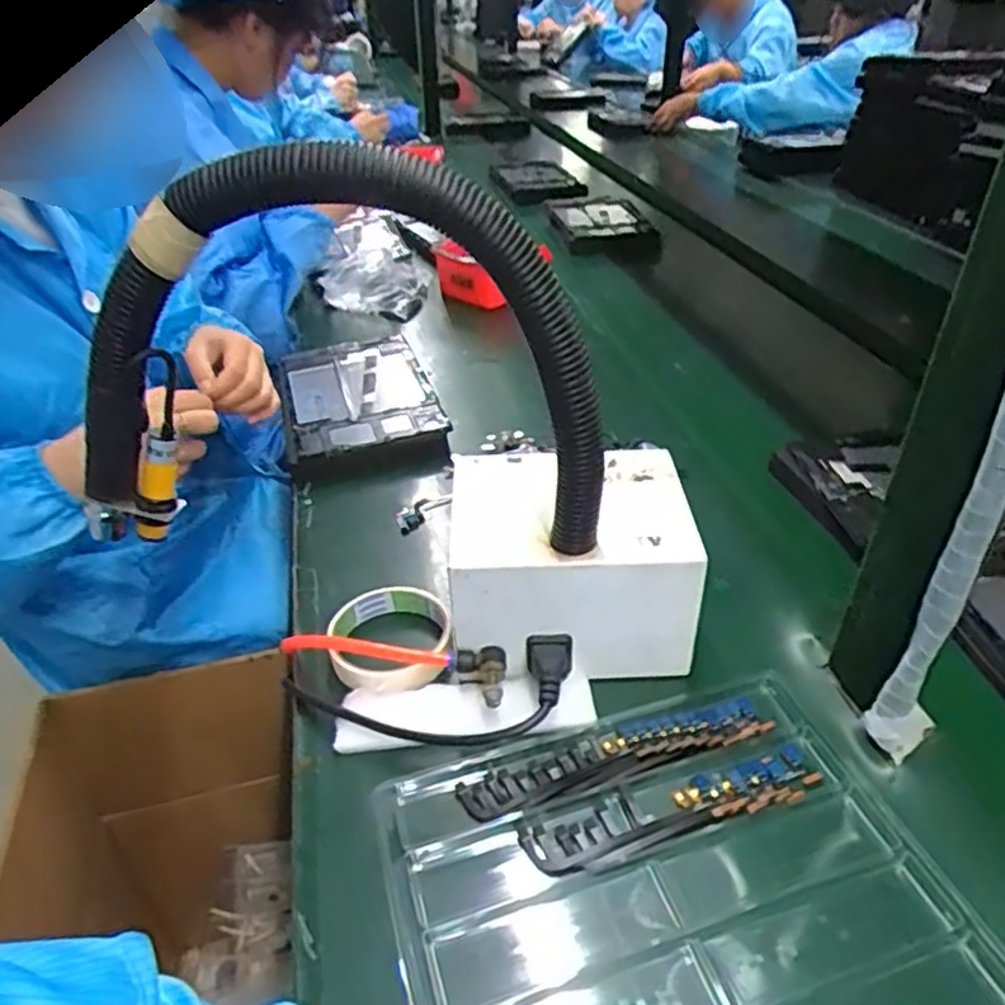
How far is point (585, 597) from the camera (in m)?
0.463
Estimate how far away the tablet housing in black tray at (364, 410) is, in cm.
78.9
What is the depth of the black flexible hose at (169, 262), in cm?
38.6
